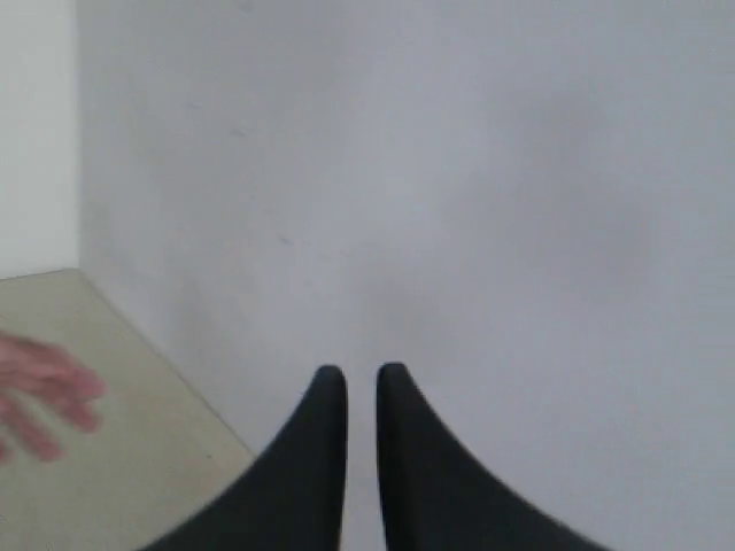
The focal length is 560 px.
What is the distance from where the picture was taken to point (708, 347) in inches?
14.40

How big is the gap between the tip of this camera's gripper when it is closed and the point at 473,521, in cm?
5.7

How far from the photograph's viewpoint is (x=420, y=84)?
46.6 centimetres

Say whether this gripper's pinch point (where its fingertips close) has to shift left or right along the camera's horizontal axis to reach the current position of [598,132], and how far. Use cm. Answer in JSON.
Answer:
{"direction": "right", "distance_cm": 15.4}

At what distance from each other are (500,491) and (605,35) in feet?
1.193

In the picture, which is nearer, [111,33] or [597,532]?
[597,532]

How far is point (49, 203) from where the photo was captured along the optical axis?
0.959 metres

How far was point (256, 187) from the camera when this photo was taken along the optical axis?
2.116ft

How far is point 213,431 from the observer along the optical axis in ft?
2.698

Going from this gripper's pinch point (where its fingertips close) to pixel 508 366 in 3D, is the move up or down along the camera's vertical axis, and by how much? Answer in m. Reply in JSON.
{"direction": "down", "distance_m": 0.061}

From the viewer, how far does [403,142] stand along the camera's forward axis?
1.607 ft

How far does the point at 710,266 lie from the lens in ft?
1.166

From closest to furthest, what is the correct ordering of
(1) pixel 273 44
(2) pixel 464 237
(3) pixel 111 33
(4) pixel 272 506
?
1. (4) pixel 272 506
2. (2) pixel 464 237
3. (1) pixel 273 44
4. (3) pixel 111 33

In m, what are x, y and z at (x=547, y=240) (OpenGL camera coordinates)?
(0.134, 0.009, -0.420)

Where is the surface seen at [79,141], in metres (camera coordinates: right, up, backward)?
(-0.464, 0.180, -0.926)

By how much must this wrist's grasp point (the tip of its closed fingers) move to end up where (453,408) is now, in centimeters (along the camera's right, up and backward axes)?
(7.8, -10.8, -39.8)

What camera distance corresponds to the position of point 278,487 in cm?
7.4

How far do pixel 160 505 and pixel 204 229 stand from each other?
1.124ft

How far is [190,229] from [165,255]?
0.286 ft

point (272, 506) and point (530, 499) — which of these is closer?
point (272, 506)

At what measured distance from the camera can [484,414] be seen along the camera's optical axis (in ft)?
1.624

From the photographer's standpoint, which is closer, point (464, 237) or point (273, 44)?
point (464, 237)

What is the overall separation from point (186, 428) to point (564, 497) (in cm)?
55.0

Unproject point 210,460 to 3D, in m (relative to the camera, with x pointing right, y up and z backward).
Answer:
(-0.210, -0.282, -0.771)

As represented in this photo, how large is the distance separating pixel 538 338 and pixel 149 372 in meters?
0.673

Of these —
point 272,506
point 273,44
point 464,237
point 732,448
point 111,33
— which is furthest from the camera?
point 111,33

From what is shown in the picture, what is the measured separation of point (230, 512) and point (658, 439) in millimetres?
408
